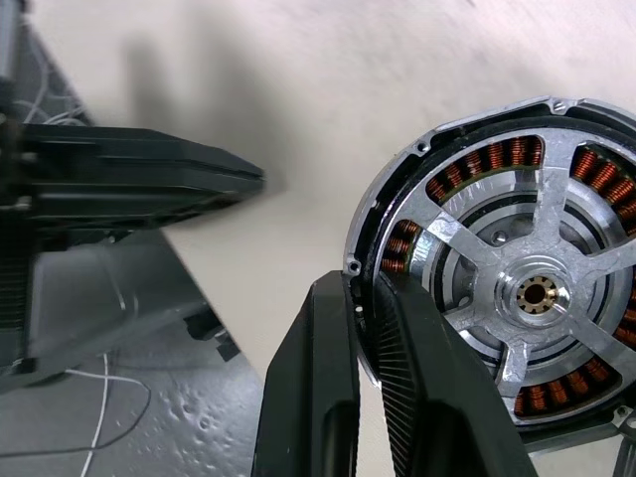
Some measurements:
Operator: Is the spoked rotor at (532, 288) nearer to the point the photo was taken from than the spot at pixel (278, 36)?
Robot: yes
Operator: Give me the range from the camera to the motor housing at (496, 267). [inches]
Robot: 3.4 inches
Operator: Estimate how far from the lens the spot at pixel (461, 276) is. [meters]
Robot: 0.094 meters
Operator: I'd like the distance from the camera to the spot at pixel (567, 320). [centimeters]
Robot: 8.8 centimeters
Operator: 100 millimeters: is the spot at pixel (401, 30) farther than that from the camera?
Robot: yes
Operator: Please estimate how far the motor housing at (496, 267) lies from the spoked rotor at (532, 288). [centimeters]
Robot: 1.0 centimeters
